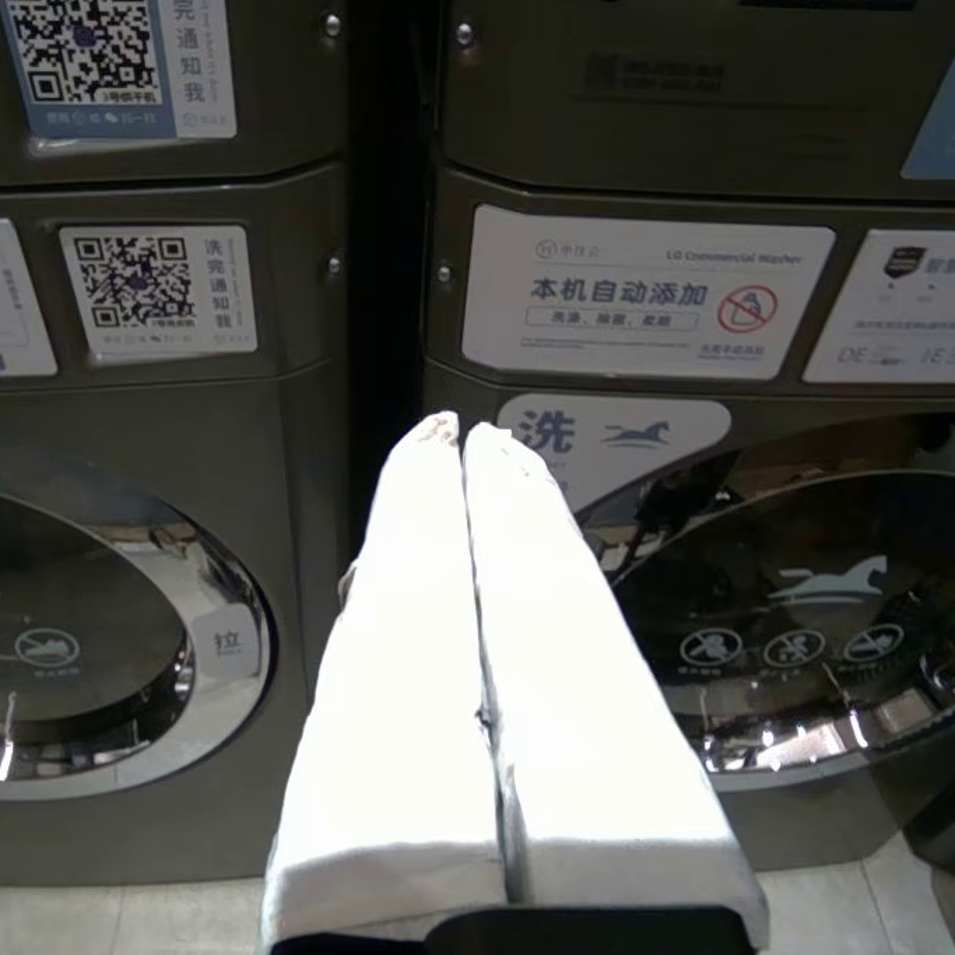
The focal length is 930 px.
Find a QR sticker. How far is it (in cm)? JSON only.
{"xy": [87, 51], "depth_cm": 41.8}
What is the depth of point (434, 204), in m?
0.516
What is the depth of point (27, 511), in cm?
66.6
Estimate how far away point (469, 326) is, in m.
0.552
